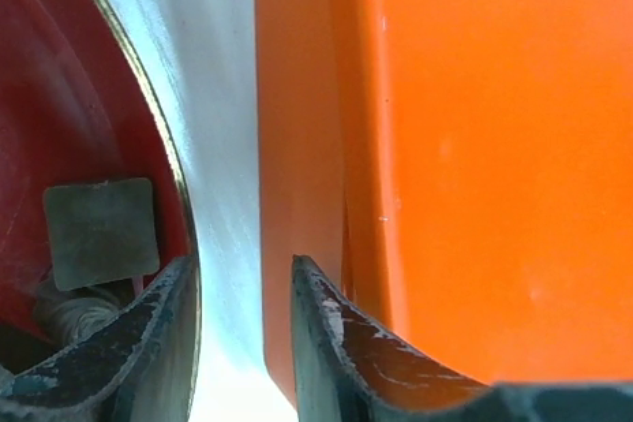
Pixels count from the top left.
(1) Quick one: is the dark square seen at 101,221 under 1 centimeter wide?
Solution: no
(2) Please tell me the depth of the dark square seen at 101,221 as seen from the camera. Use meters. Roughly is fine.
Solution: 0.15 meters
